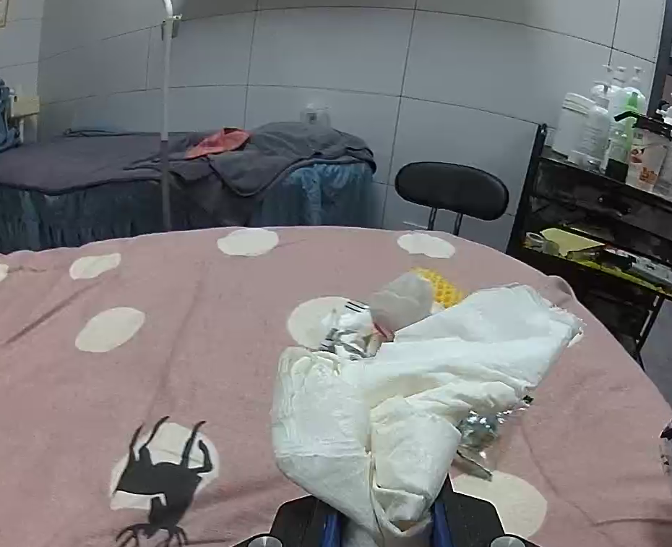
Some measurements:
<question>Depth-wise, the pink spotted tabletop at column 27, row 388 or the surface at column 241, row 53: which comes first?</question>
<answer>the pink spotted tabletop at column 27, row 388</answer>
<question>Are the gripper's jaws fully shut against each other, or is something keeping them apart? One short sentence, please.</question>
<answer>The jaws are apart, with bunched white material between them.</answer>
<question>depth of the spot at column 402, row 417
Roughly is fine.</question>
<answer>approx. 101 mm</answer>
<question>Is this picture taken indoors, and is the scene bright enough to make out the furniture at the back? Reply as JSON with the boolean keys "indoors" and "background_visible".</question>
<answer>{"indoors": true, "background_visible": true}</answer>
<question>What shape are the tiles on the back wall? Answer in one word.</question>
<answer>Rectangular</answer>
